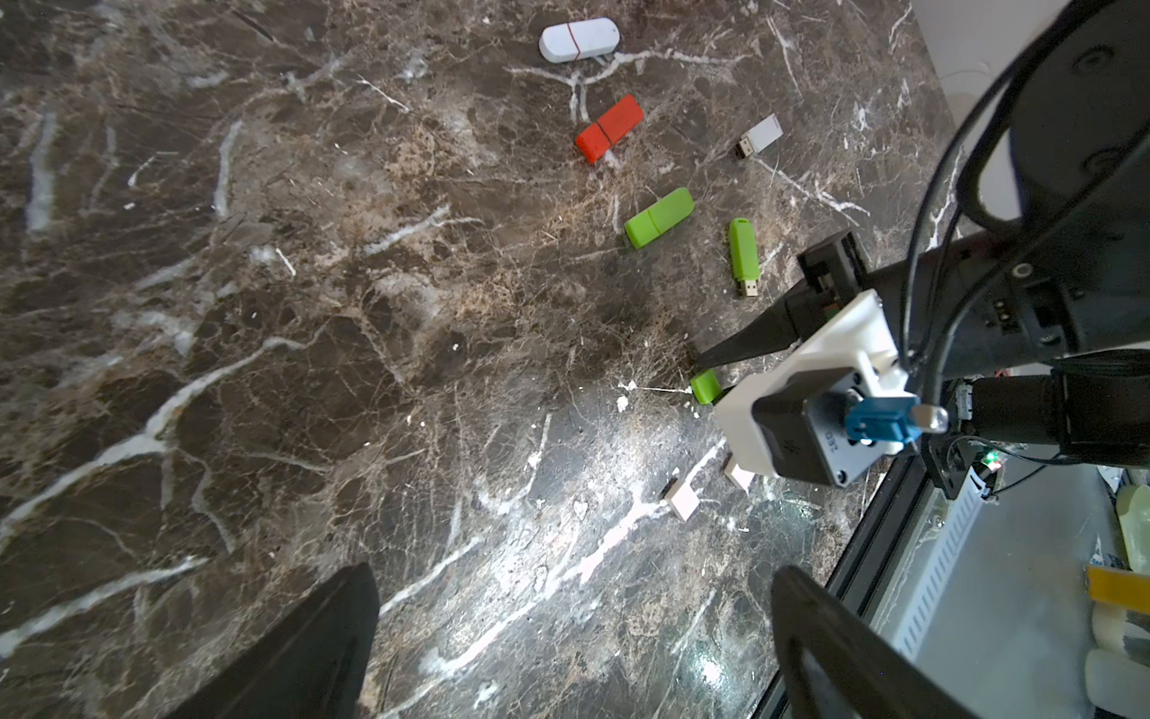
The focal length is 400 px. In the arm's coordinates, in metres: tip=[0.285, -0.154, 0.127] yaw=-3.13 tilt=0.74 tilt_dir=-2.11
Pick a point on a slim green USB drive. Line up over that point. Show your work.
Slim green USB drive: at (744, 253)
Spot straight below the gripper: (467, 499)
Error right in the picture ~ 0.197 m
Error up in the picture ~ 0.151 m
Picture right, in the arm's axes = (cos(yaw), sin(yaw)) = (cos(-3.13), sin(-3.13)) = (-1.000, -0.012)
Picture up, in the arm's axes = (-sin(yaw), cos(yaw)) = (0.012, -1.000)
Move = error right * picture right + error up * picture up = 0.197 * (-1.000, -0.012) + 0.151 * (0.012, -1.000) = (-0.195, -0.153) m
Goal = tip + move = (0.285, -0.154) + (-0.195, -0.153) = (0.090, -0.307) m
Length of the move = sqrt((-0.195)**2 + (-0.153)**2) = 0.248 m
Lined up to begin with (within 0.02 m)? 0.248 >= 0.02, so no
